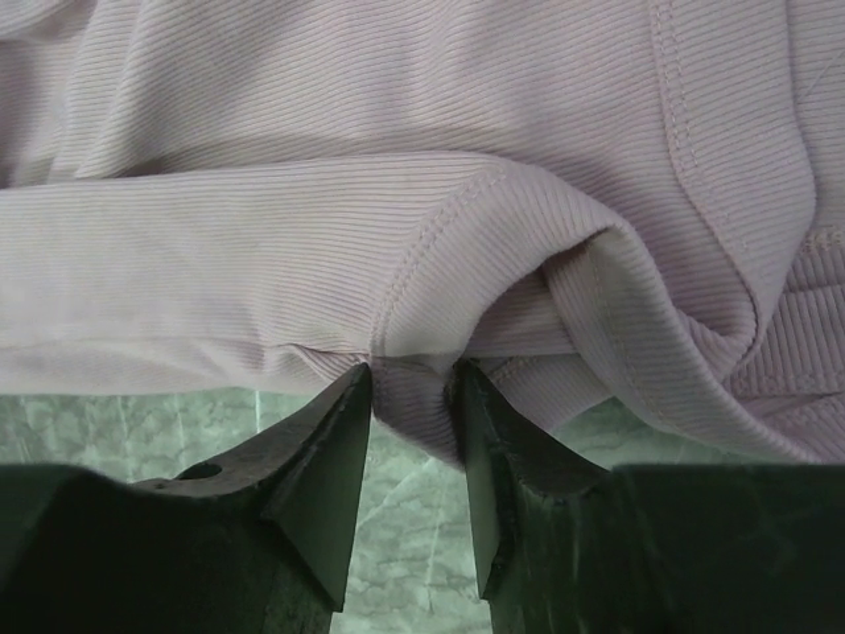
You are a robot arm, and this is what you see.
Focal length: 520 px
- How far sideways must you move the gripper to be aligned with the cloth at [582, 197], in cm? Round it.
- Right 4 centimetres.
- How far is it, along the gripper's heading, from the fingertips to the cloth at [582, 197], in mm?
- Approximately 16 millimetres.
